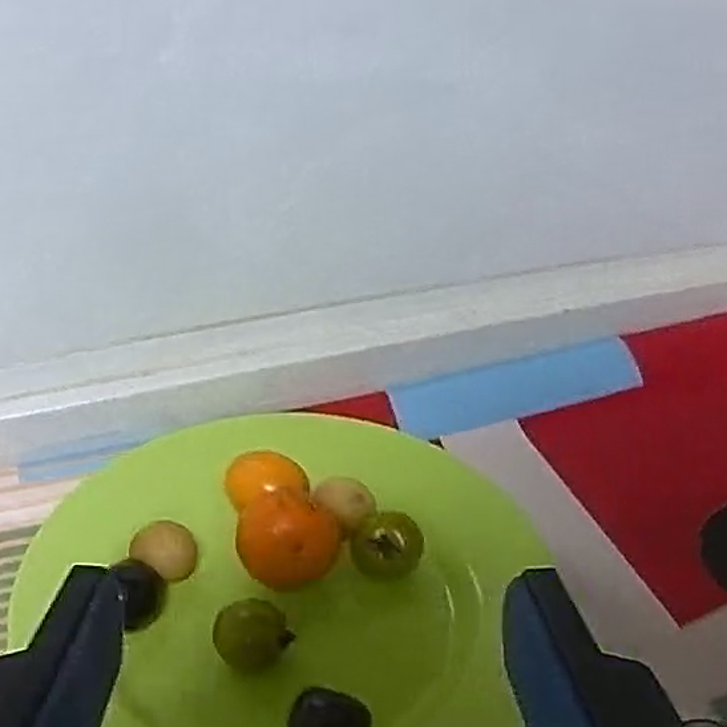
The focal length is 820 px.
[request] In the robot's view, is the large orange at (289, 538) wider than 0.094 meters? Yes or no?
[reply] no
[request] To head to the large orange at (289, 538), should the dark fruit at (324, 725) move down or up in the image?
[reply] up
